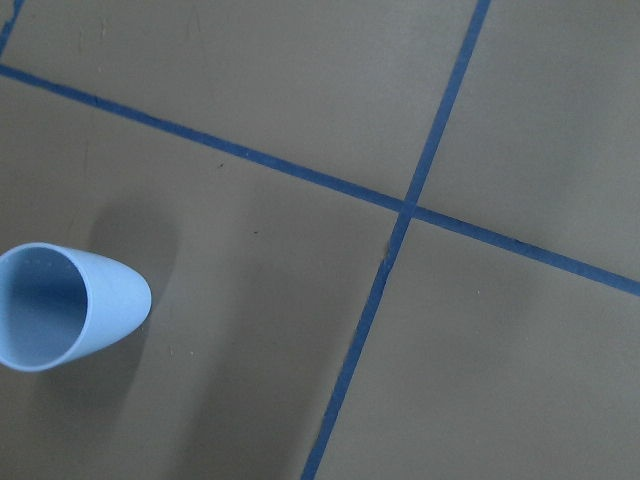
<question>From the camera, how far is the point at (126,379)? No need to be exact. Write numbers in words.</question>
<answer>thirty-eight centimetres</answer>
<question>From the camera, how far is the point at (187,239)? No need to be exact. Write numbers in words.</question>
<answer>thirty-eight centimetres</answer>
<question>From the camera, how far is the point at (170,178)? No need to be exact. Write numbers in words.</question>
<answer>thirty-nine centimetres</answer>
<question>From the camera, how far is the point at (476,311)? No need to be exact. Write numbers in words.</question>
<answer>thirty-five centimetres</answer>
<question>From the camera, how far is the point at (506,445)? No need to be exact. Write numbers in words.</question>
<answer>thirty-four centimetres</answer>
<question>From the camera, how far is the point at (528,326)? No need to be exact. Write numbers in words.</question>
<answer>thirty-five centimetres</answer>
